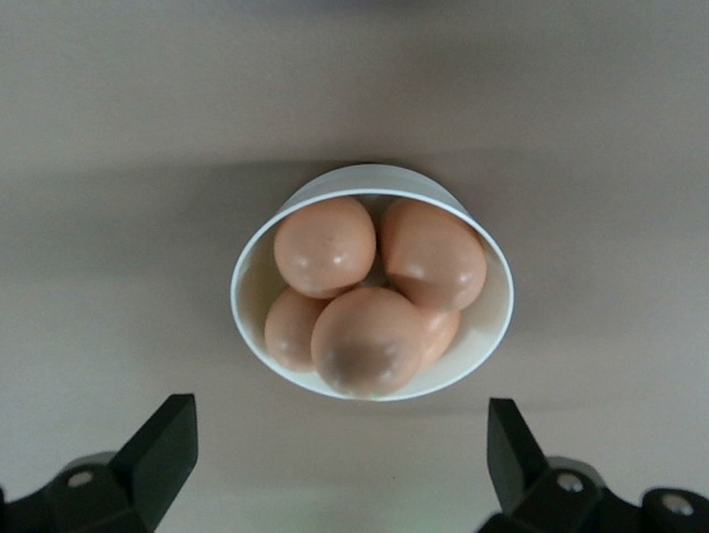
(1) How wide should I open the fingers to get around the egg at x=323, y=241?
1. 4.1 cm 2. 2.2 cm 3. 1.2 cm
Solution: 1.
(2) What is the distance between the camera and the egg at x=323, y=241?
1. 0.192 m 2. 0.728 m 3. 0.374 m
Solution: 1.
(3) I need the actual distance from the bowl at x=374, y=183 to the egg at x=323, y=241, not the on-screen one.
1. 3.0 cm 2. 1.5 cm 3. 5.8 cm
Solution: 1.
